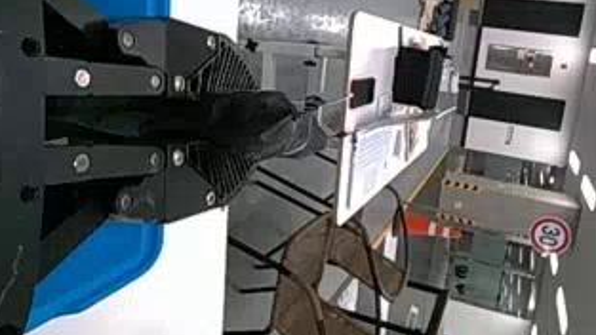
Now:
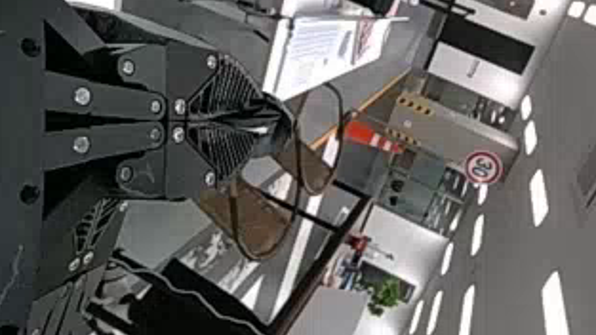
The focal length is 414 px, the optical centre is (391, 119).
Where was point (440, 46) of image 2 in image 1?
[471, 121]
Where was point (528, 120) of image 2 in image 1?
[581, 175]
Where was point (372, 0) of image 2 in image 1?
[418, 98]
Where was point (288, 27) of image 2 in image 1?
[352, 141]
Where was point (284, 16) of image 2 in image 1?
[347, 132]
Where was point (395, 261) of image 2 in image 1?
out of view
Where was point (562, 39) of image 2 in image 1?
[591, 87]
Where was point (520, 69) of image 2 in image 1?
[557, 125]
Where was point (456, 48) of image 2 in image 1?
[487, 119]
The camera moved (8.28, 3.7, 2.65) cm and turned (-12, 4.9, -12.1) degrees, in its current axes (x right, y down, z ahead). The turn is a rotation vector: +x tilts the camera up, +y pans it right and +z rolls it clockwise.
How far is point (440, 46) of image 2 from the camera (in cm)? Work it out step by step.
Match in image 1: (471, 121)
Lens distortion: small
With the camera's turn undone = (471, 121) rotated by (12, -4.9, 12.1) degrees = (443, 48)
Shift in x = 443 - 440 = 3 px, too small to triangulate
Estimated depth ≈ 914.2 cm
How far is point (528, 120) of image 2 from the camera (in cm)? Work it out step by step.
Match in image 1: (581, 175)
Lens distortion: small
With the camera's turn undone = (581, 175) rotated by (12, -4.9, 12.1) degrees = (531, 121)
Shift in x = 531 - 528 = 3 px, too small to triangulate
Estimated depth ≈ 799.8 cm
